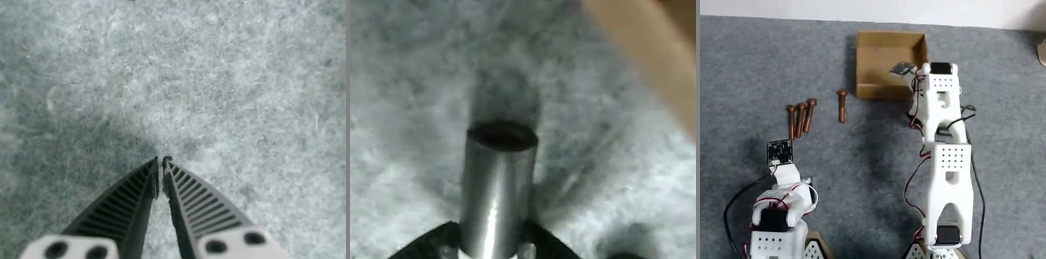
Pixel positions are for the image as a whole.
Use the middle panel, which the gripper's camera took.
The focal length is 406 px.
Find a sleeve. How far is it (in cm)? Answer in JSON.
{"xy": [498, 187], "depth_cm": 9.8}
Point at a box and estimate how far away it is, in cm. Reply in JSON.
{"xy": [643, 60], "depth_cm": 5.0}
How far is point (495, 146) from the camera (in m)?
0.095
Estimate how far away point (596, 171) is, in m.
0.111
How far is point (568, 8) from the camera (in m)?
0.093
